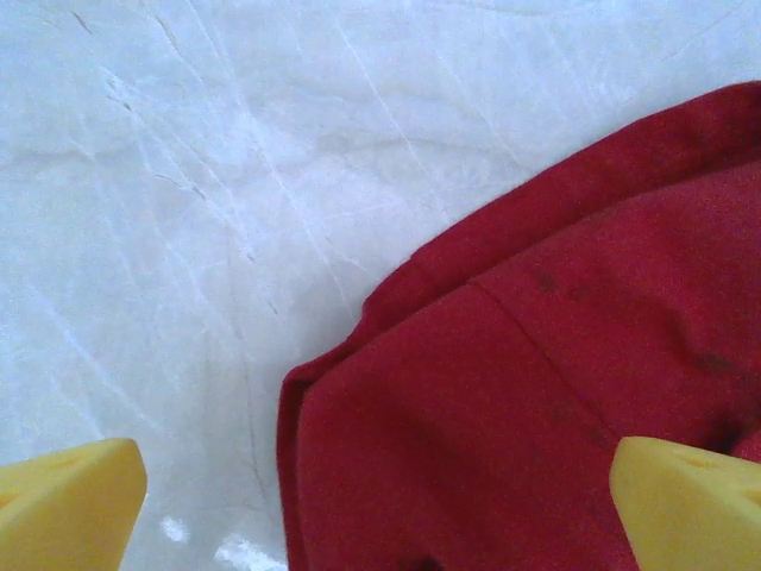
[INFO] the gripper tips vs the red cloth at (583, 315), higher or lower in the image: lower
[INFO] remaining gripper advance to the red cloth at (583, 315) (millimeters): 34
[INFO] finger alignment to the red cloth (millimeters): 52 right; 15 up
